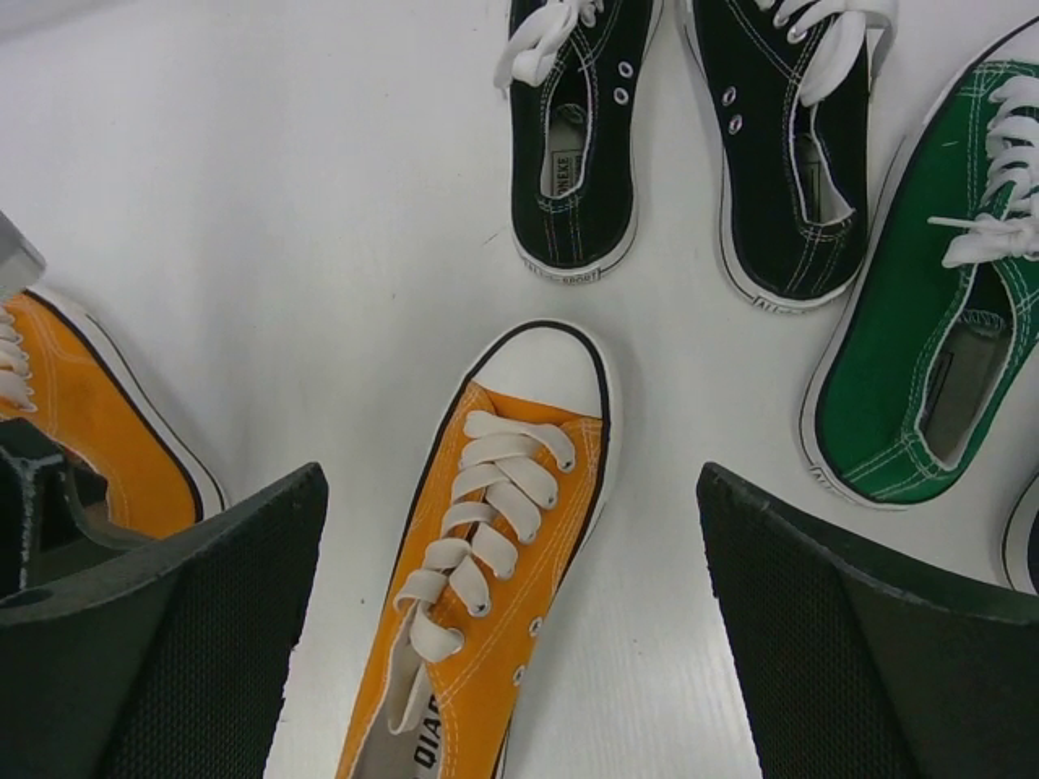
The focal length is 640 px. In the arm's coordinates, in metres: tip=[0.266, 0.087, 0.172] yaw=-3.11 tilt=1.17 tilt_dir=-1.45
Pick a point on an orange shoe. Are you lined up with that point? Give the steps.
Orange shoe: at (521, 466)
Going straight down, the gripper lands at: (572, 524)
Offset right in the image ≈ -0.018 m
Offset up in the image ≈ 0.023 m
Image right, in the arm's axes = (cos(yaw), sin(yaw)) = (cos(-3.11), sin(-3.11)) = (-1.000, -0.032)
Image up, in the arm's axes = (-sin(yaw), cos(yaw)) = (0.032, -1.000)
Move = offset right × image right + offset up × image up = -0.018 × (-1.000, -0.032) + 0.023 × (0.032, -1.000) = (0.019, -0.022) m
New position = tip + move = (0.266, 0.087) + (0.019, -0.022) = (0.285, 0.065) m
Length of the move = √(0.019² + (-0.022)²) = 0.029 m
Lined up (within 0.02 m)? 0.029 ≥ 0.02, so no
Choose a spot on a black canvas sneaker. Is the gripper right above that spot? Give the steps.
Black canvas sneaker: at (572, 60)
Going straight down, the gripper lands at: (572, 524)
Offset right in the image ≈ 0.011 m
Offset up in the image ≈ 0.208 m
Image right, in the arm's axes = (cos(yaw), sin(yaw)) = (cos(-3.11), sin(-3.11)) = (-1.000, -0.032)
Image up, in the arm's axes = (-sin(yaw), cos(yaw)) = (0.032, -1.000)
Move = offset right × image right + offset up × image up = 0.011 × (-1.000, -0.032) + 0.208 × (0.032, -1.000) = (-0.004, -0.208) m
New position = tip + move = (0.266, 0.087) + (-0.004, -0.208) = (0.262, -0.121) m
Length of the move = √((-0.004)² + (-0.208)²) = 0.208 m
Lined up (within 0.02 m)? 0.208 ≥ 0.02, so no
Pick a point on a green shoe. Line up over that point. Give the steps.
Green shoe: at (935, 336)
Going straight down, the gripper lands at: (572, 524)
Offset right in the image ≈ 0.143 m
Offset up in the image ≈ 0.065 m
Image right, in the arm's axes = (cos(yaw), sin(yaw)) = (cos(-3.11), sin(-3.11)) = (-1.000, -0.032)
Image up, in the arm's axes = (-sin(yaw), cos(yaw)) = (0.032, -1.000)
Move = offset right × image right + offset up × image up = 0.143 × (-1.000, -0.032) + 0.065 × (0.032, -1.000) = (-0.141, -0.070) m
New position = tip + move = (0.266, 0.087) + (-0.141, -0.070) = (0.125, 0.017) m
Length of the move = √((-0.141)² + (-0.070)²) = 0.157 m
Lined up to begin with (within 0.02 m)? 0.157 ≥ 0.02, so no
